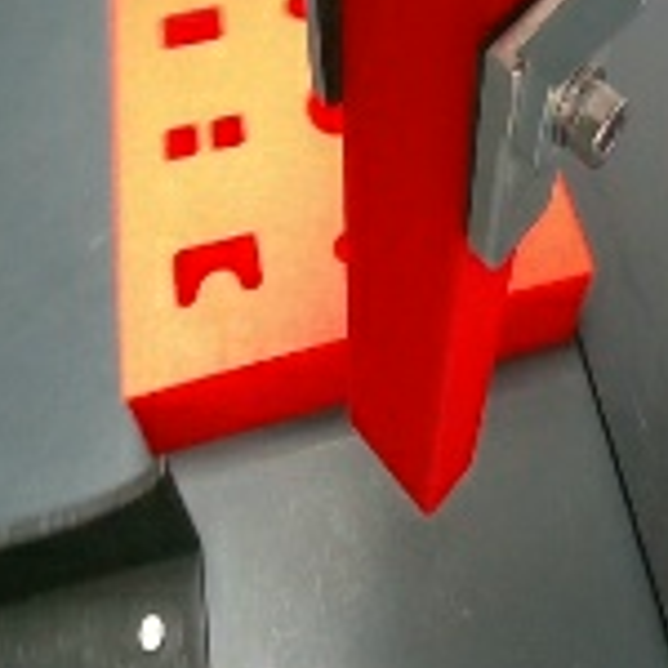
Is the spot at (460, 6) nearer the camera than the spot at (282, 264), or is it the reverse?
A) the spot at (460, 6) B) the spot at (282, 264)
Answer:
A
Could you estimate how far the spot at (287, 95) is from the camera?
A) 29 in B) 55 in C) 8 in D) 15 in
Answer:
D
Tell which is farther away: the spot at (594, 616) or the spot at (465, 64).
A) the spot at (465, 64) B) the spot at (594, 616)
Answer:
B
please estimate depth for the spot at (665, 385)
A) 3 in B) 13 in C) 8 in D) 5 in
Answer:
B
